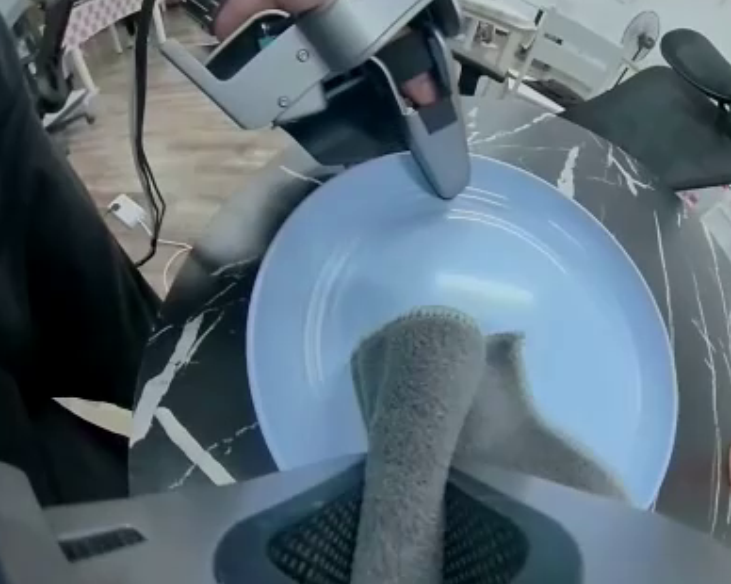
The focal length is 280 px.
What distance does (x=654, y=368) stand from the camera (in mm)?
124

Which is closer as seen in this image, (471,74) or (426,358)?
(426,358)

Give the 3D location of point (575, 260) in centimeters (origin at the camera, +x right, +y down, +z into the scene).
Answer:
(15.6, -2.6, 17.7)

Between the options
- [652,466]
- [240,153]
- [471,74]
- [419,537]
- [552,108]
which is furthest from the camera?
[240,153]

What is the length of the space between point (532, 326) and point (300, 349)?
0.139m

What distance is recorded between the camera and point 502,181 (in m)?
0.188

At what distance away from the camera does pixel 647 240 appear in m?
0.225

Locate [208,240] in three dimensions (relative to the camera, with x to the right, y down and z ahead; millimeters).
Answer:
(-102, -34, 176)

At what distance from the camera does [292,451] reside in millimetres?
111

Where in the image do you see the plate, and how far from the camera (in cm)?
(375, 270), 16.9 cm

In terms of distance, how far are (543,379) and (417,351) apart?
0.336 ft

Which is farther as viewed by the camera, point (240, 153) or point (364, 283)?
point (240, 153)

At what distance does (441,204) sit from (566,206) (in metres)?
0.096

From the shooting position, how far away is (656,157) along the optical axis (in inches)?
15.34

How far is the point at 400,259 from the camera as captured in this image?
0.573 feet

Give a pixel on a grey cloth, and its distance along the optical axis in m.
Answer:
(424, 402), 0.085 m

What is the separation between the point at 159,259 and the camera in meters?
1.005

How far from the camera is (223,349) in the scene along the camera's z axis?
0.145 m

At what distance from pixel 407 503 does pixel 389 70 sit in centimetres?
17.3
